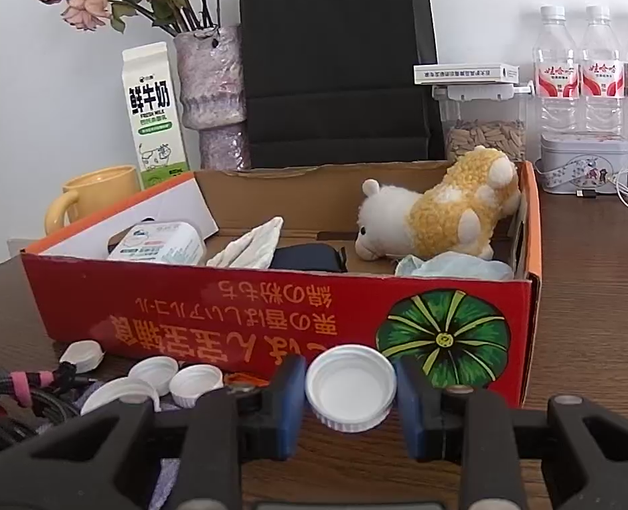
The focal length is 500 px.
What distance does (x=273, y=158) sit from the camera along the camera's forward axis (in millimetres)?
687

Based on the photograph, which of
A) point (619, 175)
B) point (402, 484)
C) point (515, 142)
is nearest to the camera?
point (402, 484)

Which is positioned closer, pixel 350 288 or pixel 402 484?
pixel 402 484

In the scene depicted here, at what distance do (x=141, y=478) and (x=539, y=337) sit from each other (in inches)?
9.81

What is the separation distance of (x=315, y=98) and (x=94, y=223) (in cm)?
35.7

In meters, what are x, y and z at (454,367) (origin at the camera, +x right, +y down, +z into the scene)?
(0.061, 0.050, 0.209)

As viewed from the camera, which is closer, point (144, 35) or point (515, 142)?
point (515, 142)

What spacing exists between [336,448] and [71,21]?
2.187 ft

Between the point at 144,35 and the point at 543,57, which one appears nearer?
the point at 543,57

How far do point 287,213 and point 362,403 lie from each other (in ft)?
1.148

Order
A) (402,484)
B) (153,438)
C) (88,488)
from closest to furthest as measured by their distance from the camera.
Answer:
(88,488) → (153,438) → (402,484)

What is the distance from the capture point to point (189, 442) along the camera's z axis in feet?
0.246

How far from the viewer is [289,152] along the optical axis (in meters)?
0.671

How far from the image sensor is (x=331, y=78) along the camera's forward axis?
608 millimetres

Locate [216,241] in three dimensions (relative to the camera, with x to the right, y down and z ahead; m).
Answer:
(-0.098, -0.014, 0.497)

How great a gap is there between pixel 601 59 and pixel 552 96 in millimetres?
87

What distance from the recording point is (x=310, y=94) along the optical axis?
628 mm

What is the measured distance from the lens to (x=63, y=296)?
0.301m

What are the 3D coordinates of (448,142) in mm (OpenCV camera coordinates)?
(160, -135, 571)

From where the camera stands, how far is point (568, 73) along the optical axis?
1.761ft

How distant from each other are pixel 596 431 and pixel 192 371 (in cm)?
22.5

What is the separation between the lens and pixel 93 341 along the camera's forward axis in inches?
11.95

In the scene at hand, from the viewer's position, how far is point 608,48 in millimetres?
513
